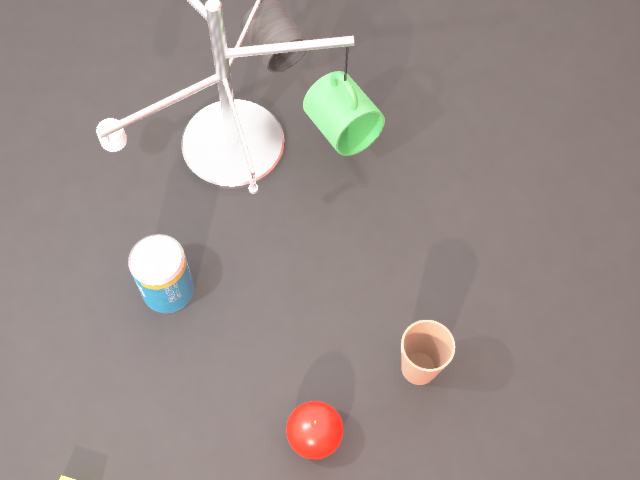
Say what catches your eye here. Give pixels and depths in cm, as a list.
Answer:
- cap (114,137): 111.3 cm
- cup (425,351): 114.8 cm

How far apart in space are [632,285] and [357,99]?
482 mm

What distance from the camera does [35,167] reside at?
1279 mm

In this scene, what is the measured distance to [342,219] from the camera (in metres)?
1.248

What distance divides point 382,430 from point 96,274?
1.518ft

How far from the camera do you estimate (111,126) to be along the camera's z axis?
1089 millimetres

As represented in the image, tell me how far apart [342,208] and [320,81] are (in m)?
0.194

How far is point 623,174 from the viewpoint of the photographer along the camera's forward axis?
50.79 inches

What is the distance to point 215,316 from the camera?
3.864 feet

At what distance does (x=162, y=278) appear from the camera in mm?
1083

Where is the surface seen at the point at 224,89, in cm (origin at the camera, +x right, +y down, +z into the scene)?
(-13.2, -20.8, 115.4)

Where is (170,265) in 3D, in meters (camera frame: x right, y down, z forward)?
(-0.195, 0.033, 1.091)

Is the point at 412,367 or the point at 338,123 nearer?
the point at 412,367

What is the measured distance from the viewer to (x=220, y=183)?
4.123ft

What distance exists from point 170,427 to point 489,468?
42.4cm

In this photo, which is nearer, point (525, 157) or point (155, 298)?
point (155, 298)

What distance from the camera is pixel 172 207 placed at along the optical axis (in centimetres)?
125.2

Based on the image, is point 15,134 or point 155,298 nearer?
point 155,298
